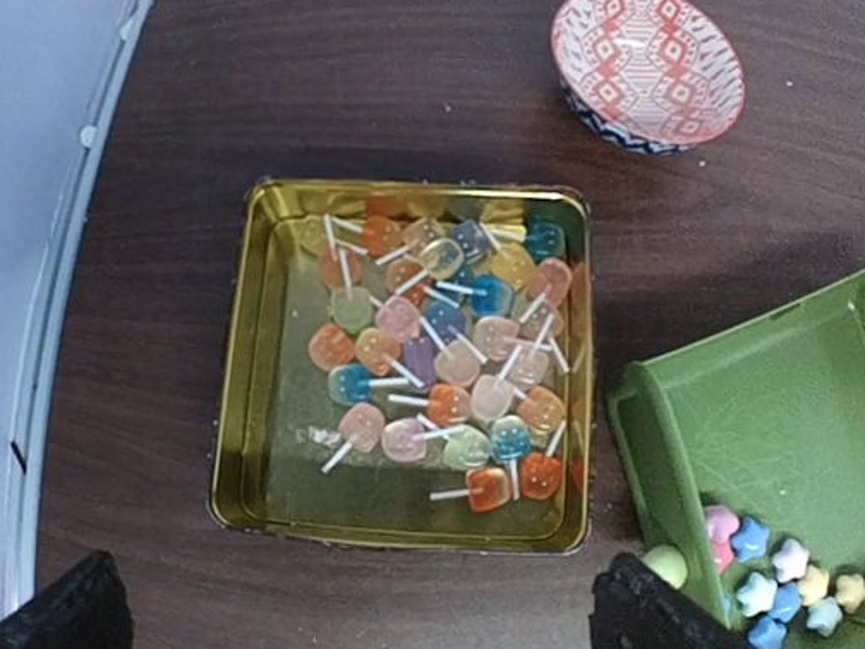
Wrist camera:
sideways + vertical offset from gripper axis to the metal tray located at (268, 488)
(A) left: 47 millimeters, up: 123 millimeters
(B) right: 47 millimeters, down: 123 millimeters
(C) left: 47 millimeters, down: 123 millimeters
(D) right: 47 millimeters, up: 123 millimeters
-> (C)
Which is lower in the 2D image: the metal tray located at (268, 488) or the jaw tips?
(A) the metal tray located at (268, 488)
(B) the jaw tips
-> (B)
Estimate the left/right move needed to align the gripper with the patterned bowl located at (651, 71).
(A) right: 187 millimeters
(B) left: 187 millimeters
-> (A)
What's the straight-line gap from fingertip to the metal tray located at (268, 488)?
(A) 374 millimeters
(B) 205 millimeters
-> (B)
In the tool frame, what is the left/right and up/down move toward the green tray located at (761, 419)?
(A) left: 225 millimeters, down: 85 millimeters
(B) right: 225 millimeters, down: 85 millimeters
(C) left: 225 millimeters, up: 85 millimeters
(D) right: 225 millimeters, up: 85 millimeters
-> (B)
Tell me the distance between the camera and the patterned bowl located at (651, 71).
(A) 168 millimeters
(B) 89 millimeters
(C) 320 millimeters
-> (C)
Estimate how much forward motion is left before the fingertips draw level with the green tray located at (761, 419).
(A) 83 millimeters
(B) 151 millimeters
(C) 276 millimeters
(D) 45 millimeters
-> (B)
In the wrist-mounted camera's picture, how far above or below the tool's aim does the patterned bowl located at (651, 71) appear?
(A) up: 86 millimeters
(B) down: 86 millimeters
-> (A)
